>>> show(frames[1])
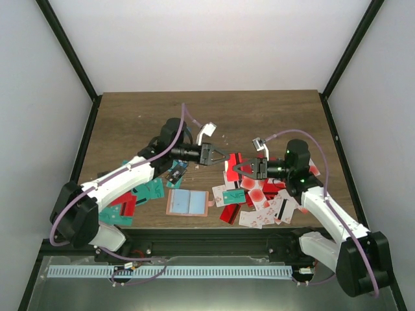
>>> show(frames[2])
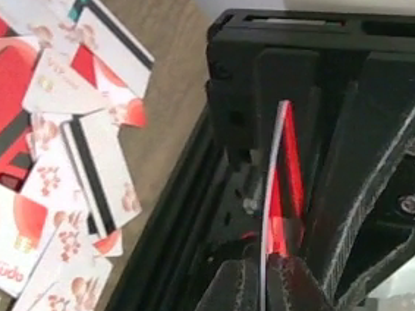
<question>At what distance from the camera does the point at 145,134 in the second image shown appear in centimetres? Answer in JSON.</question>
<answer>{"value_cm": 49.5}</answer>
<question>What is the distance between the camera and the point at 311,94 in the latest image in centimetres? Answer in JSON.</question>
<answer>{"value_cm": 15.4}</answer>
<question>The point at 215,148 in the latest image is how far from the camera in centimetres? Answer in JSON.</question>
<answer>{"value_cm": 55.9}</answer>
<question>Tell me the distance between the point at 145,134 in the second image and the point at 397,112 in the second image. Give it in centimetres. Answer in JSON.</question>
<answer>{"value_cm": 37.1}</answer>
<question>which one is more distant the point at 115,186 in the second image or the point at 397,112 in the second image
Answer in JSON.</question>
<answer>{"value": "point at 115,186 in the second image"}</answer>
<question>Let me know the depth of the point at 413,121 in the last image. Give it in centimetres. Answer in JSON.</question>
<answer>{"value_cm": 13.7}</answer>
